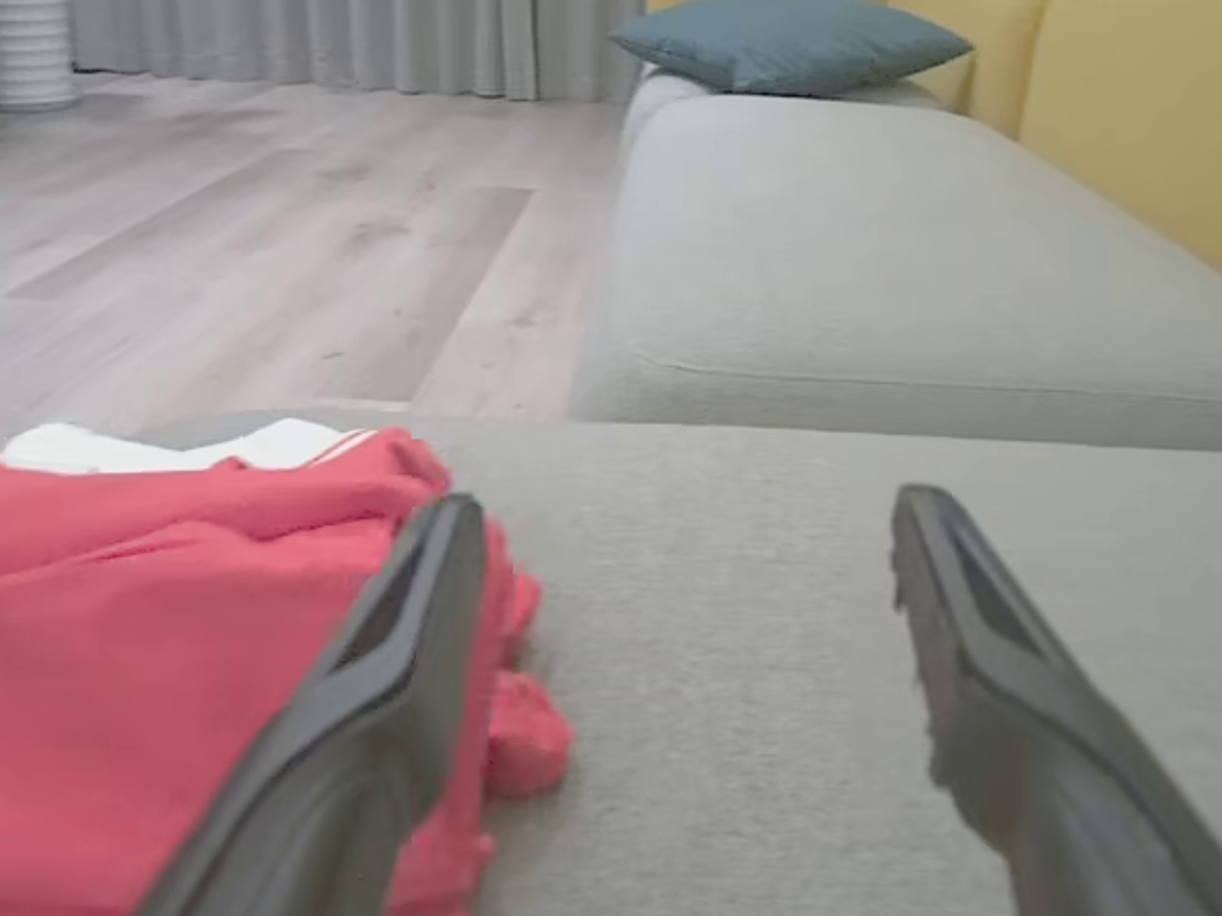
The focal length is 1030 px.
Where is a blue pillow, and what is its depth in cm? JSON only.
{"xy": [760, 43], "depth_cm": 166.9}
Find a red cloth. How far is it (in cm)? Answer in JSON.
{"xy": [11, 644], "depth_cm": 20.0}
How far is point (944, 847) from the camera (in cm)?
26.7
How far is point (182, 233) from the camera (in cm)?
198.2
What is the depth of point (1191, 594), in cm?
37.5
